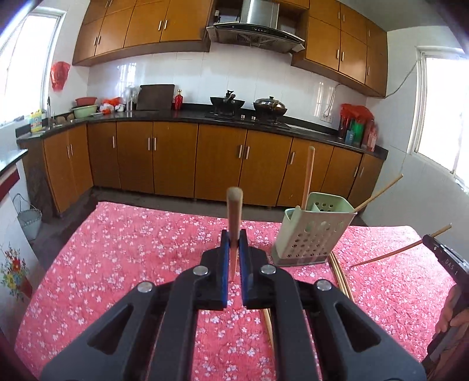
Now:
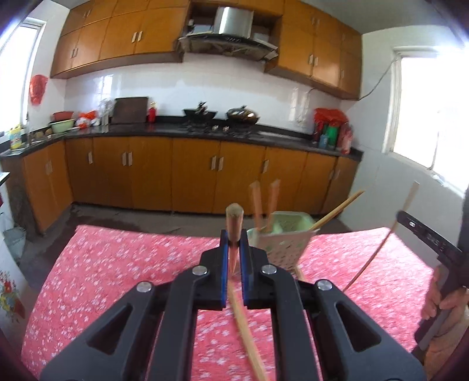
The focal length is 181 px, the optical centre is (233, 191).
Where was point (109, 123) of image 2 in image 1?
[134, 109]
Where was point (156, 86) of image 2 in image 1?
[181, 74]
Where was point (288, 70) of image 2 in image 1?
[315, 64]
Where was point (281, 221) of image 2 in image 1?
[318, 203]
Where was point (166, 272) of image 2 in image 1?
[194, 252]
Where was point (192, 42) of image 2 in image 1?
[218, 31]
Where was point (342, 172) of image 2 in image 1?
[366, 170]
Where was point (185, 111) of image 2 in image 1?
[211, 100]
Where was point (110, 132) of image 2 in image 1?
[135, 117]
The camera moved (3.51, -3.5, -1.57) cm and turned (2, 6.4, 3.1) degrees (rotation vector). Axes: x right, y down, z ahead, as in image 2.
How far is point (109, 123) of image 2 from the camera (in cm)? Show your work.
Match in image 1: (134, 109)
Lens distortion: too large to triangulate
Depth ≈ 149.8 cm
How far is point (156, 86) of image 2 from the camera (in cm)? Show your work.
Match in image 1: (181, 74)
Lens distortion: too large to triangulate
Depth ≈ 149.7 cm
